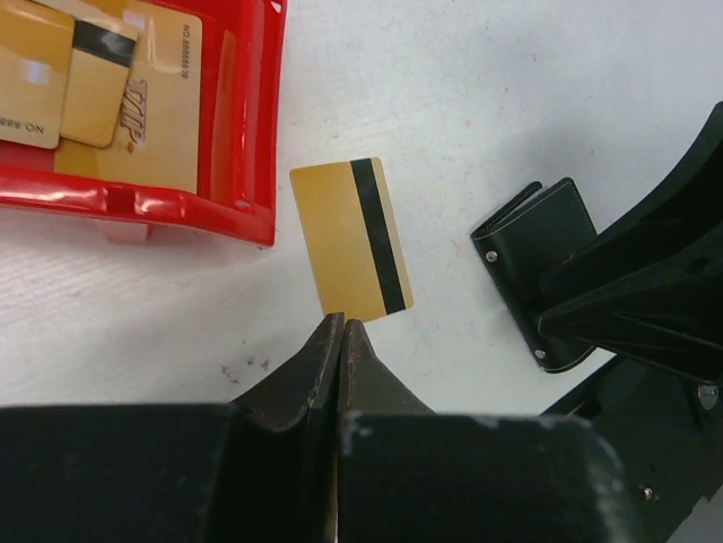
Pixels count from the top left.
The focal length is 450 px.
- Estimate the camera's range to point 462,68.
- Depth: 27.2 centimeters.
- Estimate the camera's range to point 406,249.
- Depth: 24.9 centimeters.
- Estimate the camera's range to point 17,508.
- Depth: 3.0 centimeters.
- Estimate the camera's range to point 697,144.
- Depth: 20.1 centimeters.
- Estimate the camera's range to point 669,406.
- Depth: 35.2 centimeters.
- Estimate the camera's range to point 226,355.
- Depth: 20.4 centimeters.
